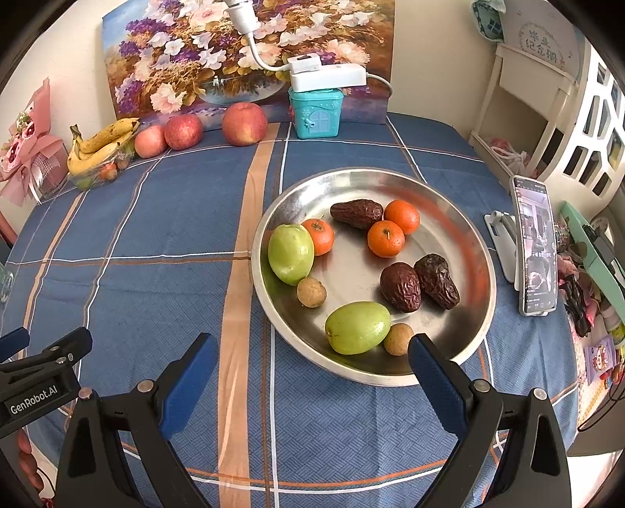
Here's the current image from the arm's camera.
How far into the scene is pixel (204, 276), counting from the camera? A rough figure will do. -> I'd estimate 22 cm.
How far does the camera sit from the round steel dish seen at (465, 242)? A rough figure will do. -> Maybe 22 cm.
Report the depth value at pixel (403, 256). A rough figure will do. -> Its depth is about 23 cm.
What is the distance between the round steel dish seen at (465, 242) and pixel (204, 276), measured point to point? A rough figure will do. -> My estimate is 27 cm.
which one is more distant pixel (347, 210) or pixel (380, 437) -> Pixel (347, 210) is further away.
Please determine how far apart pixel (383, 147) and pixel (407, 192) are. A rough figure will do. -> Around 14 cm, point to point.
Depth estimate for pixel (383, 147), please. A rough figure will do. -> 34 cm.
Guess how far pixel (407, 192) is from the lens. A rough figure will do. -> Its depth is about 26 cm.
